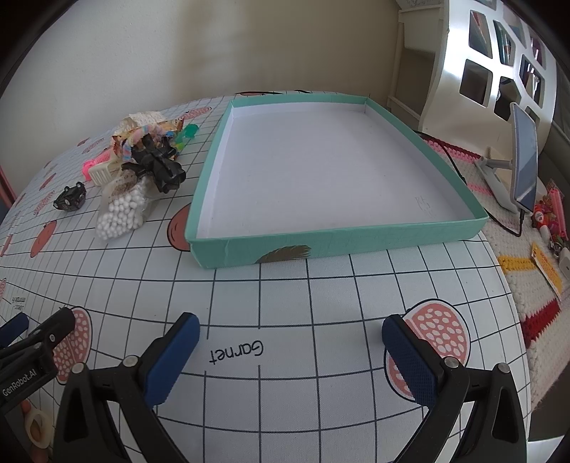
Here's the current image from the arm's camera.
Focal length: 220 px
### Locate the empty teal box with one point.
x=249, y=249

